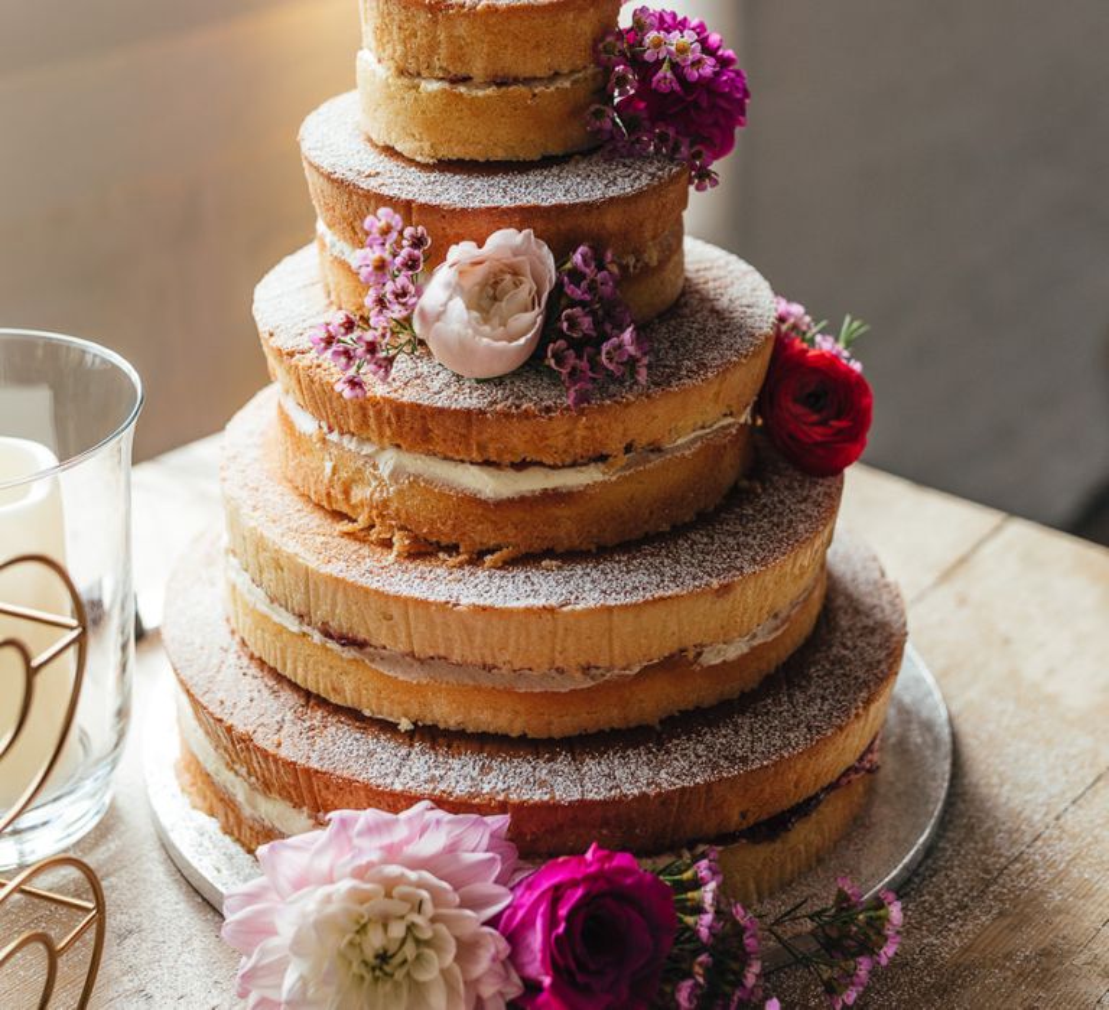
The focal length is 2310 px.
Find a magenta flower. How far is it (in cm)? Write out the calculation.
Location: (672, 93)
Endpoints: (633, 15), (715, 183)
Size in the image = √((715 − 633)² + (183 − 15)²) = 187 px
Physical size ≈ 7.4 cm
Depth = focal length × physical size ÷ size in the image = 2310 × 7.4 ÷ 187 = 91.4 cm
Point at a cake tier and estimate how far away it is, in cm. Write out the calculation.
Location: (552, 778)
Endpoints: (188, 743), (875, 732)
Size in the image = √((875 − 188)² + (743 − 732)²) = 687 px
Physical size ≈ 27.0 cm
Depth = focal length × physical size ÷ size in the image = 2310 × 27.0 ÷ 687 = 90.8 cm
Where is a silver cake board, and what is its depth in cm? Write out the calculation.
Location: (855, 853)
Endpoints: (156, 818), (942, 795)
Size in the image = √((942 − 156)² + (818 − 795)²) = 786 px
Physical size ≈ 33.2 cm
Depth = focal length × physical size ÷ size in the image = 2310 × 33.2 ÷ 786 = 97.6 cm
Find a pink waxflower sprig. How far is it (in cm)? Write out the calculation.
Location: (381, 305)
Endpoints: (347, 398), (403, 221)
Size in the image = √((403 − 347)² + (398 − 221)²) = 186 px
Physical size ≈ 7.0 cm
Depth = focal length × physical size ÷ size in the image = 2310 × 7.0 ÷ 186 = 86.9 cm
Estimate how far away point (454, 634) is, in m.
0.88
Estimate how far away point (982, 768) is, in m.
1.02
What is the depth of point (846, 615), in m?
1.00
